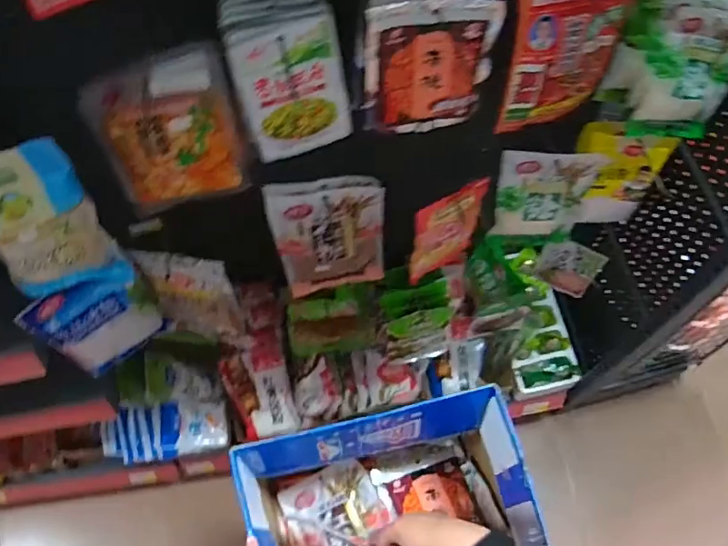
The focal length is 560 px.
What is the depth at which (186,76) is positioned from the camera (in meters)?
0.469

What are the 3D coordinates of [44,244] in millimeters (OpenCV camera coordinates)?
(-304, -37, 477)

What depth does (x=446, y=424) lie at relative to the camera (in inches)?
25.44

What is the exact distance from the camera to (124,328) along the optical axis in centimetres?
75.4

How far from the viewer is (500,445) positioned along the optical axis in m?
0.610

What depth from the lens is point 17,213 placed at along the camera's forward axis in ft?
1.466

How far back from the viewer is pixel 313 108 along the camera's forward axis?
54.6 centimetres

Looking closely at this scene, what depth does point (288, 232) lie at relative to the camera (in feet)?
2.288

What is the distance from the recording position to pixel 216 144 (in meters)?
0.543

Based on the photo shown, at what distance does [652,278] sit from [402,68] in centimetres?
65.5

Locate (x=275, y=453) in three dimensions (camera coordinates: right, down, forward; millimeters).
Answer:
(-101, 208, 616)

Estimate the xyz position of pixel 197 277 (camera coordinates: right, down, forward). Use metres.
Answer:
(-0.194, 0.002, 0.638)

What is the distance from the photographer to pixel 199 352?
1.139 metres
